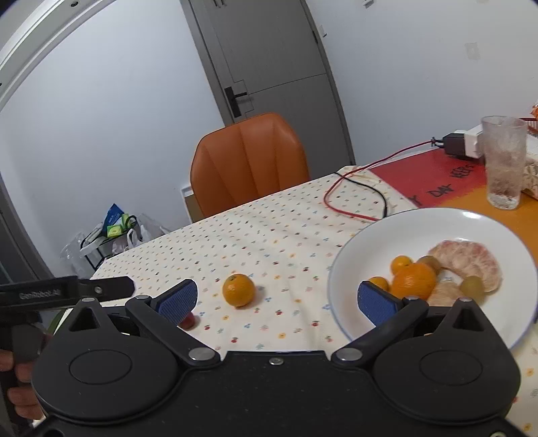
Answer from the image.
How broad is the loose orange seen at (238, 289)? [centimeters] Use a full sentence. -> For the loose orange seen at (238, 289), the width is 4.1 cm.
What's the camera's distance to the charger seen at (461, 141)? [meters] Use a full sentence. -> From the lens, the charger seen at (461, 141) is about 0.402 m away.
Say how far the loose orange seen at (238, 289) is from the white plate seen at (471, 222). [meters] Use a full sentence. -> The actual distance between the loose orange seen at (238, 289) and the white plate seen at (471, 222) is close to 0.281 m.
